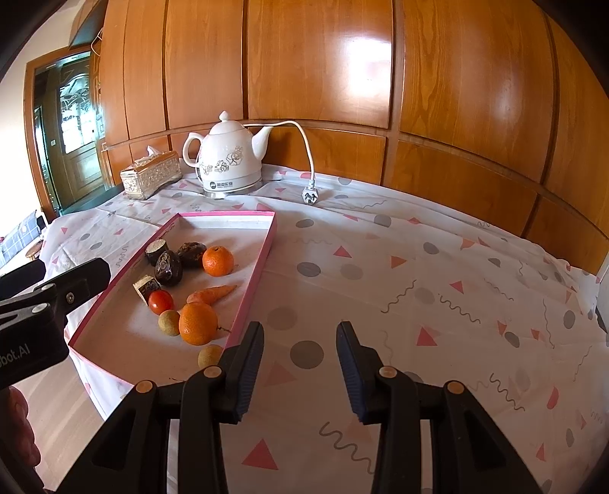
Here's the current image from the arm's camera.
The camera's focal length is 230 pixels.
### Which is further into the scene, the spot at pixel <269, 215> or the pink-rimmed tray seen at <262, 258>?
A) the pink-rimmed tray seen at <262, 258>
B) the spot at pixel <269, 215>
B

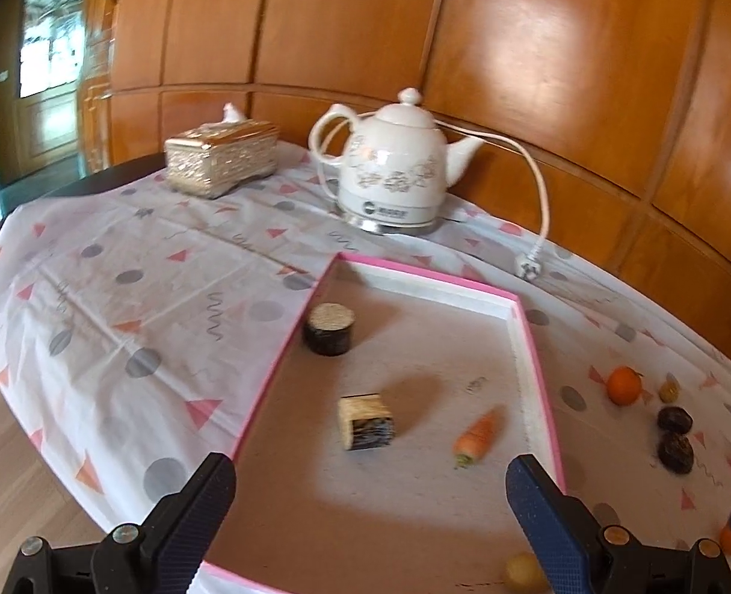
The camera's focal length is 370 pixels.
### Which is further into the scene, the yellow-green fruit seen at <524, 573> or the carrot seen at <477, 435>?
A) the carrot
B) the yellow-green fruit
A

